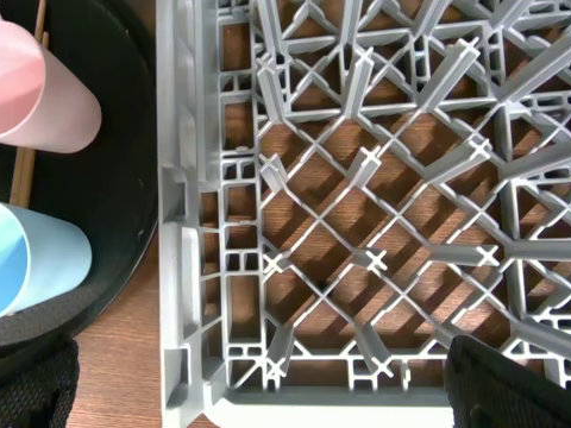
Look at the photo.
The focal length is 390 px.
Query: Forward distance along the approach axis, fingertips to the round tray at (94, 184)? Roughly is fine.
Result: 23 centimetres.
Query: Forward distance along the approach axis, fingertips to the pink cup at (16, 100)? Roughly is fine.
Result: 23 centimetres.
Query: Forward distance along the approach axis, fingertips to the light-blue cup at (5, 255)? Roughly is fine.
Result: 18 centimetres.
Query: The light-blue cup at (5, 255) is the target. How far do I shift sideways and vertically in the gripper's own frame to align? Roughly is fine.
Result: Left by 19 centimetres; down by 8 centimetres.
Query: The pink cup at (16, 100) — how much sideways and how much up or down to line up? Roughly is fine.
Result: Left by 19 centimetres; up by 3 centimetres.
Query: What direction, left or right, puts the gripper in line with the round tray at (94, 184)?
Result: Left.
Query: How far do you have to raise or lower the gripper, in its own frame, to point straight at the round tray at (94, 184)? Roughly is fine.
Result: Down by 4 centimetres.
